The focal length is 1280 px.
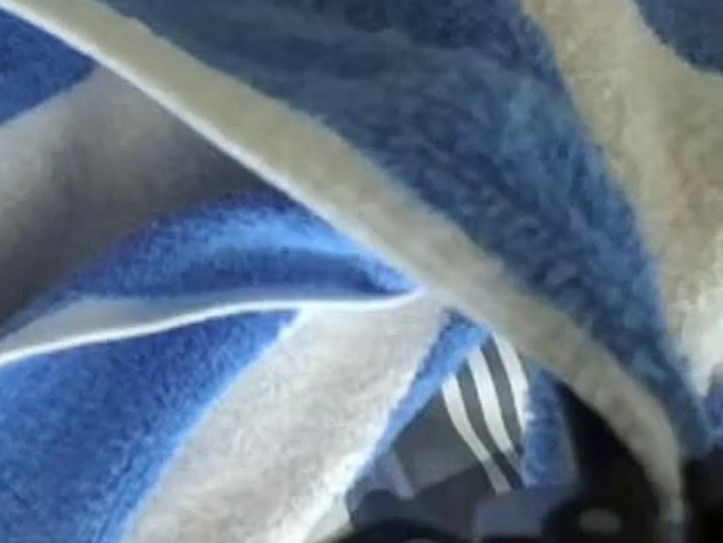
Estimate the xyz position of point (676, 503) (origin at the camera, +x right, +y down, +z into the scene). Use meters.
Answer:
(0.035, 0.026, 0.141)

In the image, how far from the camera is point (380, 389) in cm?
34.4

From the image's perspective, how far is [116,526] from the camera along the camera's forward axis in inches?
12.16

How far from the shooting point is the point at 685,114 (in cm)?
18.2

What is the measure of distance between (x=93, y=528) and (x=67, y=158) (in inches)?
3.46

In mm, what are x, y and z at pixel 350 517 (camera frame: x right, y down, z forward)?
(-3, 71, 370)

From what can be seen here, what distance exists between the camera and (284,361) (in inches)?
13.15

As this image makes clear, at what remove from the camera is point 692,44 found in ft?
0.62

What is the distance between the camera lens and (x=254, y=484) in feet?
1.09

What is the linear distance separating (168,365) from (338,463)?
0.06m

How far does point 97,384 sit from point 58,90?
70 mm

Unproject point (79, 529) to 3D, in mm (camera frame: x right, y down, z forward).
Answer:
(-67, 61, 304)

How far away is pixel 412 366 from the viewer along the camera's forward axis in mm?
349

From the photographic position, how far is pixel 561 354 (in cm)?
14.2

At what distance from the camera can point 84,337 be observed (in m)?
0.30
